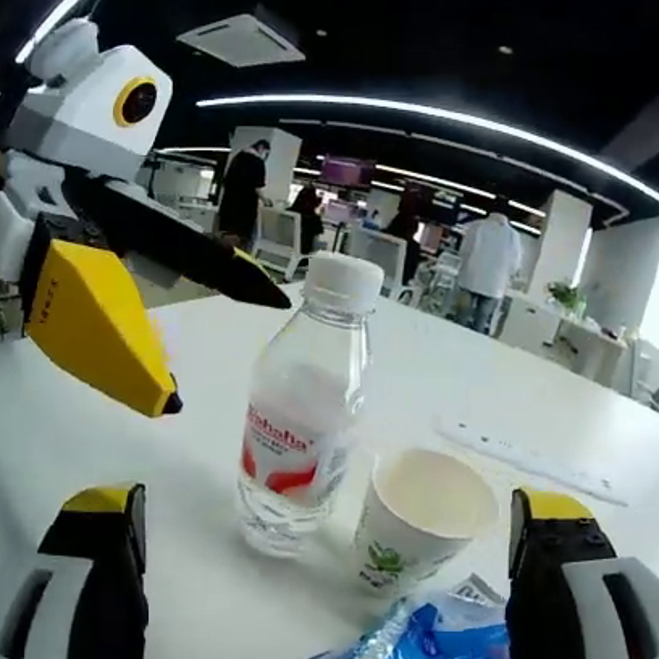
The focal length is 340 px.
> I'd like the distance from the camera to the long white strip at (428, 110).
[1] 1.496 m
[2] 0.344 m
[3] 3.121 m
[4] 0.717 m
[3] 3.121 m
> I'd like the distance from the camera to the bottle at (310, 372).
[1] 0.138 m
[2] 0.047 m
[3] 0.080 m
[1] 0.138 m
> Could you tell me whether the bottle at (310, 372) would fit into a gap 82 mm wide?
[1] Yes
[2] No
[1] Yes
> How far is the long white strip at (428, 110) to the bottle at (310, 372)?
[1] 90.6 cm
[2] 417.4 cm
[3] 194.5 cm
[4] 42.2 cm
[2] 417.4 cm
